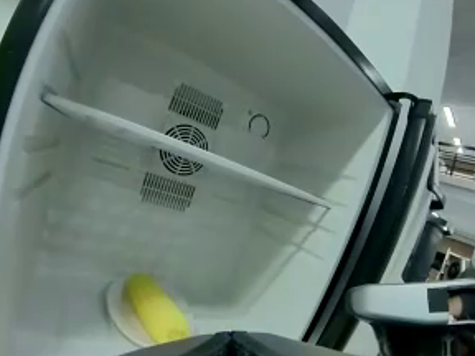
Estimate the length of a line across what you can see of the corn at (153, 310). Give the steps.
Real span ~ 5.6 cm
Endpoints: (138, 322), (170, 298)
Span in pixels = sqrt((170 - 138)**2 + (322 - 298)**2) = 40 px
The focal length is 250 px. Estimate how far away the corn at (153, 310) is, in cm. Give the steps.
Distance = focal length * real span / span in pixels = 250 * 5.6 / 40 = 35.0 cm
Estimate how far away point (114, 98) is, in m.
0.319
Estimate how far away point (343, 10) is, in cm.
53.4
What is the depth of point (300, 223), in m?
0.385
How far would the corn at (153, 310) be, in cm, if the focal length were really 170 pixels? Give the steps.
Distance = focal length * real span / span in pixels = 170 * 5.6 / 40 = 23.8 cm
